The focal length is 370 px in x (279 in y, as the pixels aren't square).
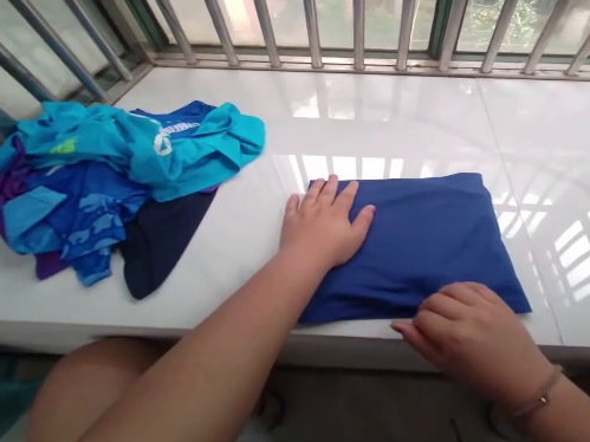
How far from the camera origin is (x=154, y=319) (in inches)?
21.73

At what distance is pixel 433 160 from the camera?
1.232 metres

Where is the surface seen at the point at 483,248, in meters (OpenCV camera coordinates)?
(0.244, 0.050, 0.478)

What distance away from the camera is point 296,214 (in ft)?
1.849

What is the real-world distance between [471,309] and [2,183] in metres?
0.638

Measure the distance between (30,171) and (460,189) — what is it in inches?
24.82

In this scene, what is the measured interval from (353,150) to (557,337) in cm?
91.6

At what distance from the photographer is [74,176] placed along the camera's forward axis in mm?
586

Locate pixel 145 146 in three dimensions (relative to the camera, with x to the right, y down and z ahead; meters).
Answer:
(-0.206, -0.140, 0.547)

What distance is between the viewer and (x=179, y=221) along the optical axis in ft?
1.987

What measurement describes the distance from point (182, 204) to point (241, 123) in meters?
0.199

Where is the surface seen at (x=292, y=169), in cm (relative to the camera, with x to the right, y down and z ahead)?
(-1.3, -24.6, 135.8)

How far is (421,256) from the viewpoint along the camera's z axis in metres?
0.488

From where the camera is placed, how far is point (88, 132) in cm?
57.7

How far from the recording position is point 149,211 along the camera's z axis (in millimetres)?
611

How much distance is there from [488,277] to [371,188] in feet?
0.740

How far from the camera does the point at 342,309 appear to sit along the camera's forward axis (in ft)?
1.636
